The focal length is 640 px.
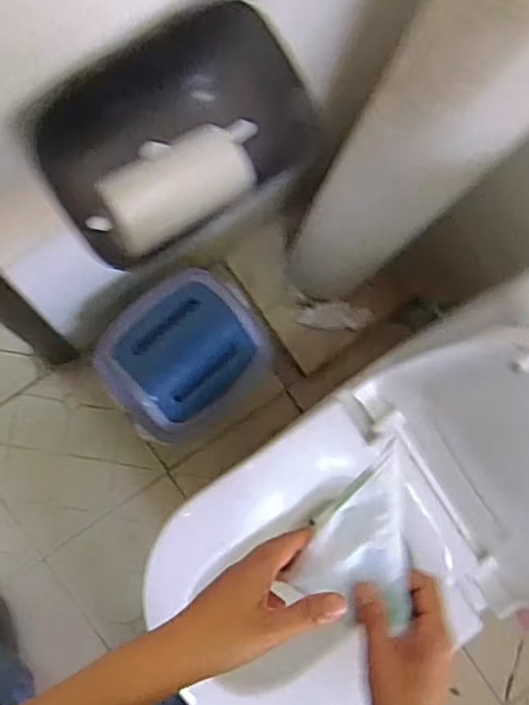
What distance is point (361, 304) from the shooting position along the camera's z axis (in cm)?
135.8

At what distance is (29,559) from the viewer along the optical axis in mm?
1276

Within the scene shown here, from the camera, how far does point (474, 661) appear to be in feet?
4.56

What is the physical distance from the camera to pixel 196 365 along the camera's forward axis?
3.374 ft

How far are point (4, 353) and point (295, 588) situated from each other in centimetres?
105.8

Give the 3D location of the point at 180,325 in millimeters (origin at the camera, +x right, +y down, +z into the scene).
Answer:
(-133, -39, 1023)

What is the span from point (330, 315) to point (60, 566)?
0.77 meters

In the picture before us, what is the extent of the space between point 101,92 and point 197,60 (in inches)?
3.84

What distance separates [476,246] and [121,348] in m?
0.67

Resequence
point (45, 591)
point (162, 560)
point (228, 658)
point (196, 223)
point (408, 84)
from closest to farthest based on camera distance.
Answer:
point (228, 658) → point (196, 223) → point (408, 84) → point (162, 560) → point (45, 591)

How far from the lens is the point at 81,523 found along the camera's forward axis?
1297 mm

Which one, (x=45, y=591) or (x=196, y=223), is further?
(x=45, y=591)

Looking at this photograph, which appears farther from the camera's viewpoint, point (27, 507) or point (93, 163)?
point (27, 507)

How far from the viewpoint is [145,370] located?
100.9 cm

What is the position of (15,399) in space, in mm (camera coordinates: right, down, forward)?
(-522, 100, 1330)

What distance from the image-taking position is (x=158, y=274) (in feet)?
3.83

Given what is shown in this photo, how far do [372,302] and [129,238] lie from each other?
0.83 meters

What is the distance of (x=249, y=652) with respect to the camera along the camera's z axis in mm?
396

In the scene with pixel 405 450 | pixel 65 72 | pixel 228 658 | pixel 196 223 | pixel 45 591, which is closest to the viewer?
pixel 228 658

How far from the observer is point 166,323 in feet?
3.35

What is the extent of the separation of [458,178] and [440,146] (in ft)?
0.23

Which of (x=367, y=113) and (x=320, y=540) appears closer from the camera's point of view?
(x=320, y=540)

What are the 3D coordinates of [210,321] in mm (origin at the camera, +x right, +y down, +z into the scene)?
(-86, -46, 1028)
